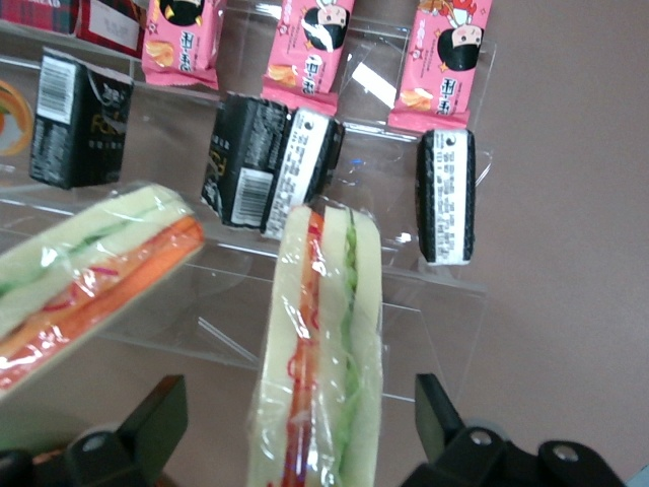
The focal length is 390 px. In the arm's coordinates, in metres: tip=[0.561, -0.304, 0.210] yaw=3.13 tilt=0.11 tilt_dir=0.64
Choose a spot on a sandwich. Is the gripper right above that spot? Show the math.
Sandwich: at (319, 355)
Spot straight below the gripper: (305, 376)
Offset right in the image ~ 0.005 m
Offset up in the image ~ 0.005 m
Image right, in the arm's axes = (cos(yaw), sin(yaw)) = (cos(3.13), sin(3.13)) = (-1.000, 0.012)
Image up, in the arm's axes = (-sin(yaw), cos(yaw)) = (-0.012, -1.000)
Move = offset right * image right + offset up * image up = 0.005 * (-1.000, 0.012) + 0.005 * (-0.012, -1.000) = (-0.005, -0.005) m
New position = tip + move = (0.561, -0.304) + (-0.005, -0.005) = (0.556, -0.309) m
Length of the move = sqrt((-0.005)**2 + (-0.005)**2) = 0.007 m
Lined up (within 0.02 m)? 0.007 < 0.02, so yes
